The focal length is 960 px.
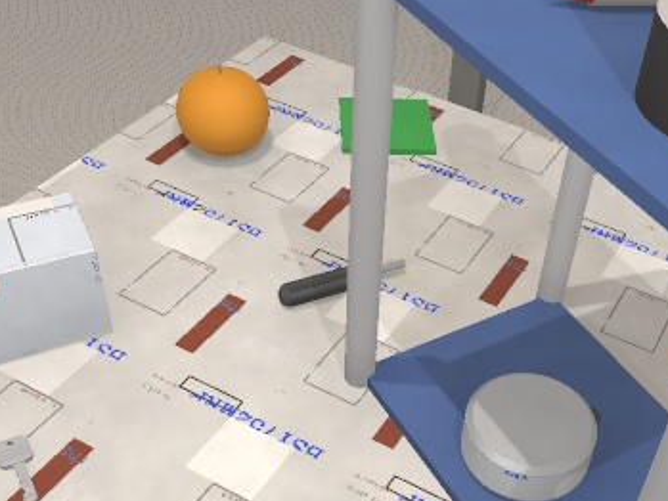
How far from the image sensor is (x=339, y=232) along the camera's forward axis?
0.801 metres

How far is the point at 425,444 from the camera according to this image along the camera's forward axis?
0.621 meters

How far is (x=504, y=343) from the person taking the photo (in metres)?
0.693

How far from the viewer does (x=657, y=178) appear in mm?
356

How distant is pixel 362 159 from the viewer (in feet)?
1.793

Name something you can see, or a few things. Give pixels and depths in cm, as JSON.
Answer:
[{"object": "screwdriver", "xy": [322, 285], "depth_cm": 72.9}, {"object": "key", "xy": [16, 459], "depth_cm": 61.9}]

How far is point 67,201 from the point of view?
27.41 inches

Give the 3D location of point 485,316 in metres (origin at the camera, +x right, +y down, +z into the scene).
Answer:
(0.117, 0.051, 0.727)

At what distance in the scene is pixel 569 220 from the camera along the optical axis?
2.213 ft

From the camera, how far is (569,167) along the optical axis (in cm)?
65.0
